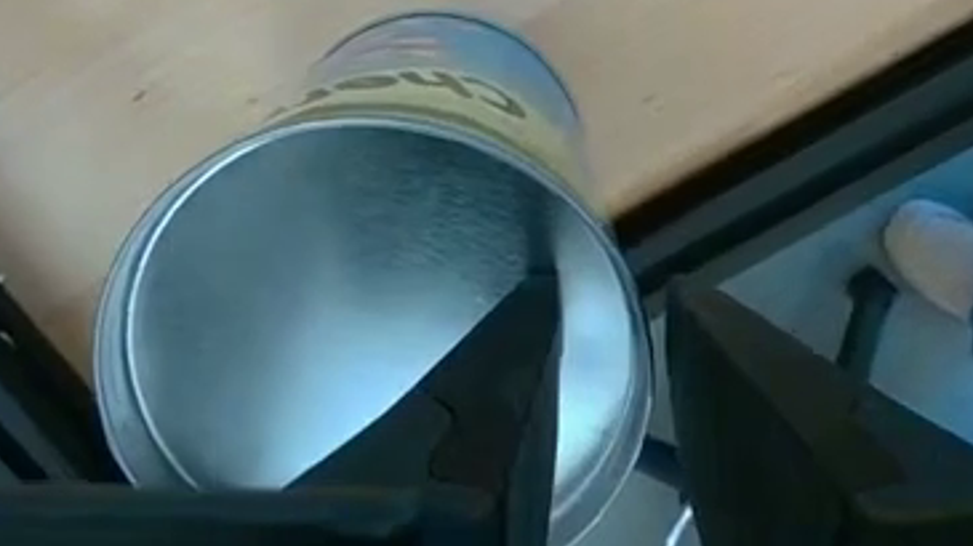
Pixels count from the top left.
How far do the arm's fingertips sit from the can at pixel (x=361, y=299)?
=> It measures 0.03 m.
